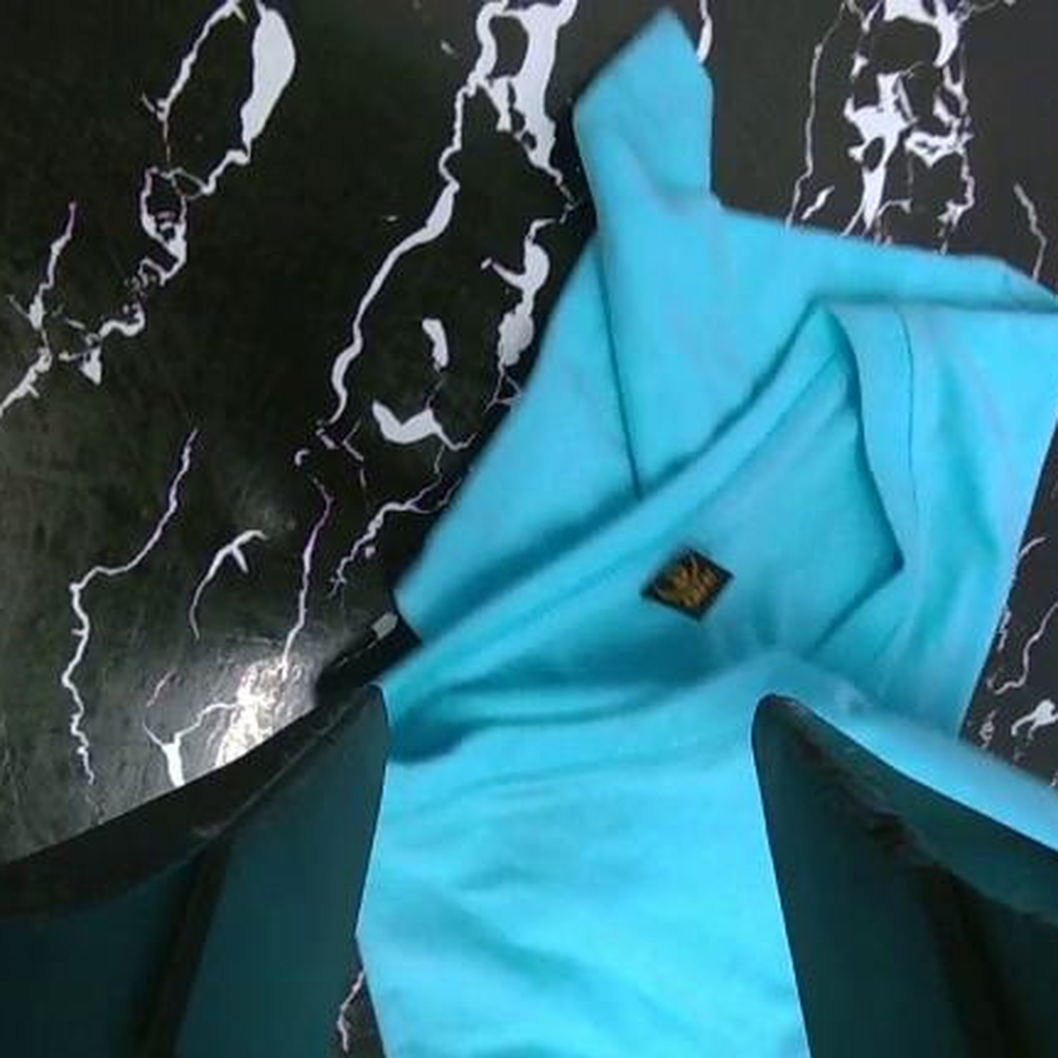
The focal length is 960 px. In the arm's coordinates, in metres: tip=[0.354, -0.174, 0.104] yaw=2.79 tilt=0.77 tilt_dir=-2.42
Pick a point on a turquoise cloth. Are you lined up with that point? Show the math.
Turquoise cloth: pixel (816, 411)
Going straight down, the gripper lands at: (415, 606)
Gap right in the image ≈ 0.110 m
Gap up in the image ≈ 0.047 m
Image right, in the arm's axes = (cos(yaw), sin(yaw)) = (cos(2.79), sin(2.79)) = (-0.939, 0.344)
Image up, in the arm's axes = (-sin(yaw), cos(yaw)) = (-0.344, -0.939)
Move = gap right · image right + gap up · image up = 0.110 · (-0.939, 0.344) + 0.047 · (-0.344, -0.939) = (-0.119, -0.006) m
Target = tip + move = (0.354, -0.174) + (-0.119, -0.006) = (0.235, -0.180) m
Distance to move = √((-0.119)² + (-0.006)²) = 0.119 m
Lined up (within 0.02 m)? 0.119 ≥ 0.02, so no
